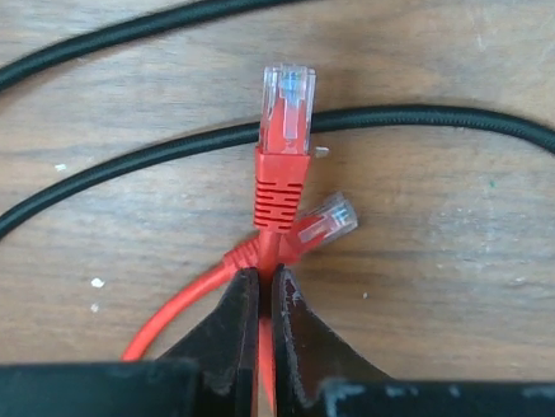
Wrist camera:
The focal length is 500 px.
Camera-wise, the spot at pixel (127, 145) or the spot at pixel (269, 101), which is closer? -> The spot at pixel (269, 101), by the look of it.
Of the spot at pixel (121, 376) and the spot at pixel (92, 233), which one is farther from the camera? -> The spot at pixel (92, 233).
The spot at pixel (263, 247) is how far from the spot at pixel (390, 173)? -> ~4.6 centimeters
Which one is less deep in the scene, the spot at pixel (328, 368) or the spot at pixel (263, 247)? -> the spot at pixel (328, 368)
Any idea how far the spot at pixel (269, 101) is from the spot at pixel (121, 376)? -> Just about 9.7 centimeters.
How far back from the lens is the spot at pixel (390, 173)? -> Looks like 15.2 centimeters.
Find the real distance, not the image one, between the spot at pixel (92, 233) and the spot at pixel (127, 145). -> Looks like 3.6 centimeters.
